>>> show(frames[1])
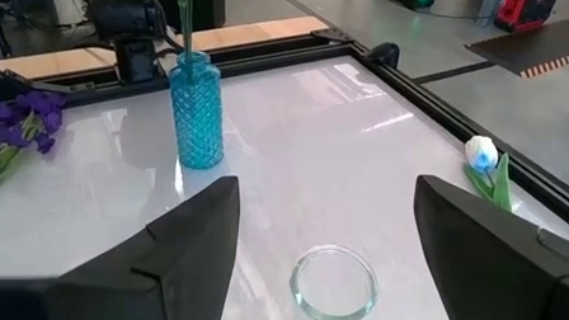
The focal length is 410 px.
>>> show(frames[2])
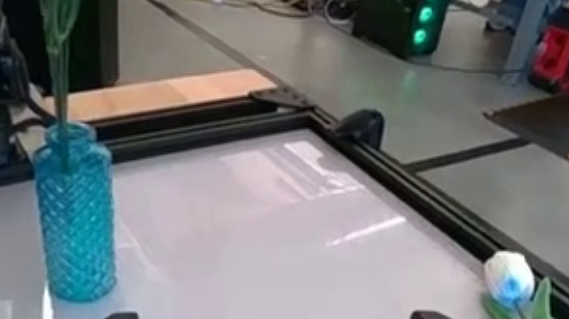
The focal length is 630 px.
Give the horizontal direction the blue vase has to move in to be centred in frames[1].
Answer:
Right.
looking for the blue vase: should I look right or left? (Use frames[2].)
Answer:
Left.
